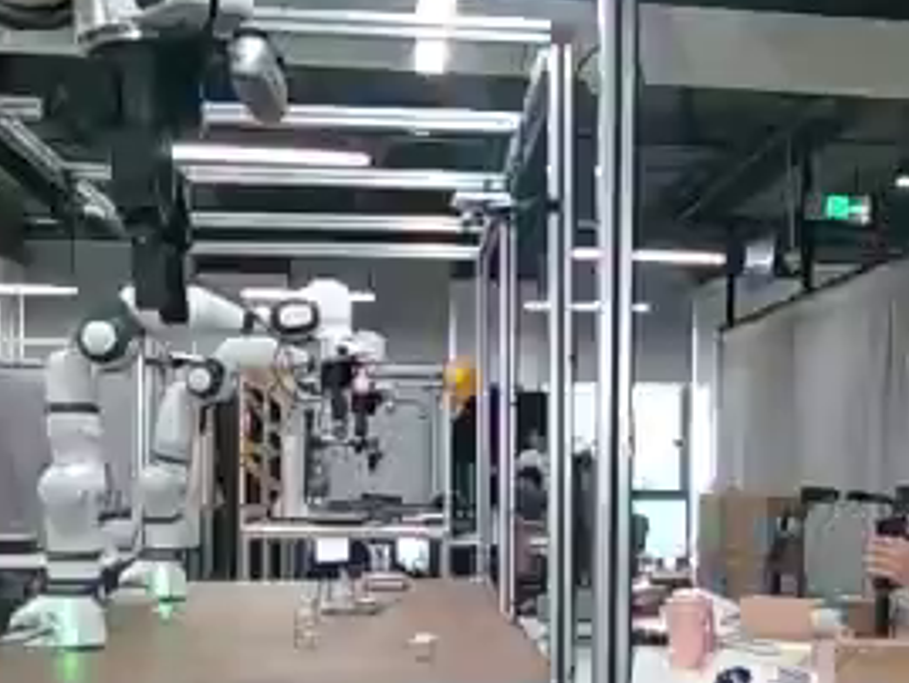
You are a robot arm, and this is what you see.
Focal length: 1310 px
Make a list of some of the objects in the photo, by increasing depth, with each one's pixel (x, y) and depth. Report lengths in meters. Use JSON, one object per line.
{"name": "pink cup", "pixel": [691, 637], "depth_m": 2.772}
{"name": "wooden box", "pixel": [765, 617], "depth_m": 2.968}
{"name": "cardboard box", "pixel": [741, 546], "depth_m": 6.416}
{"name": "green exit sign", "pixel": [836, 207], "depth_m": 6.668}

